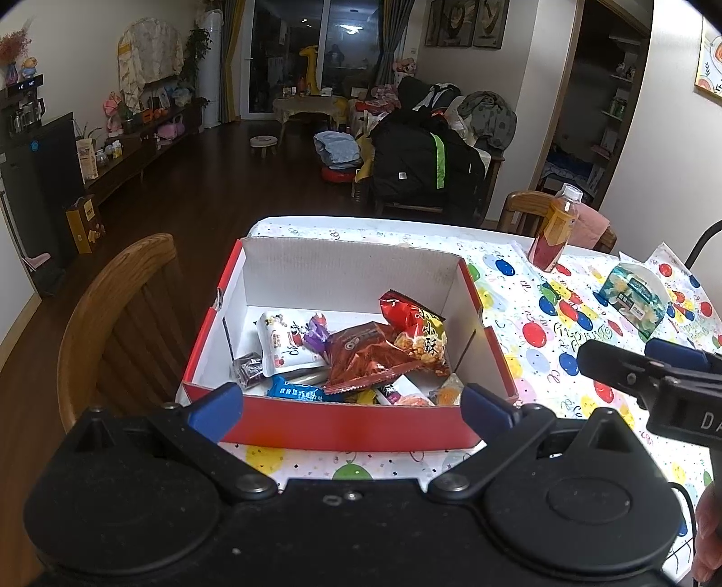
**Check which of pixel 430,274 and the glossy red-brown foil packet at pixel 364,356 is farther from the camera.**
Pixel 430,274 is farther.

**Distance, pixel 185,357 to the white pouch at pixel 284,343? Answer in mm.**
Looks like 466 millimetres.

**How far does the camera sit from pixel 186,55? Answer in mm.**
Approximately 2834 millimetres.

**Are the camera and the white pouch at pixel 284,343 separated by more than 200 millimetres?**
yes

